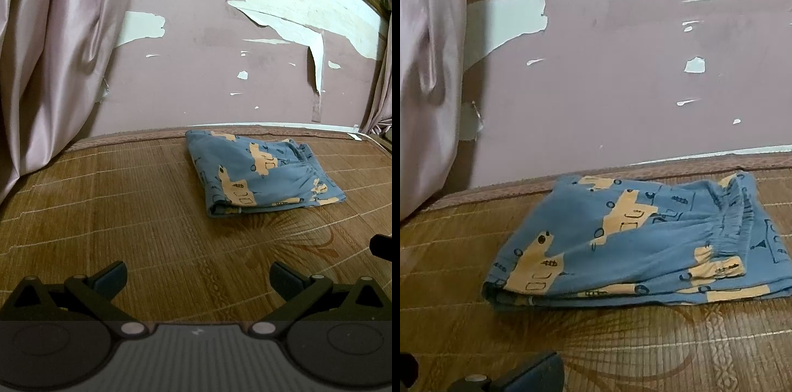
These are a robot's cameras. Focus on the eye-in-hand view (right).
Question: Length of the straight line joining the peeling pink wall near 745,72 and the point at 703,47? Measure in inches.
Answer: 2.7 inches.

Question: Length of the straight line joining the point at 553,83 and the point at 698,51? Measure in inches.
Answer: 8.0 inches.

Question: Length of the straight line joining the point at 724,288 and the point at 451,357? Measure in inches.
Answer: 8.0 inches.

Question: Length of the straight line joining the point at 770,189 and the point at 674,103? Measure in inches.
Answer: 7.8 inches.

Question: depth check: the point at 553,83 vs the point at 770,189, which is farther
Answer: The point at 553,83.

Question: The point at 451,357 — depth? Measure in inches.
Answer: 10.5 inches.

Question: I want to know how far the peeling pink wall near 745,72 is from the camera. Measure in inches.
Answer: 20.2 inches.

Question: Which has the lower depth value, the point at 724,288 or the point at 698,51?
Answer: The point at 724,288.

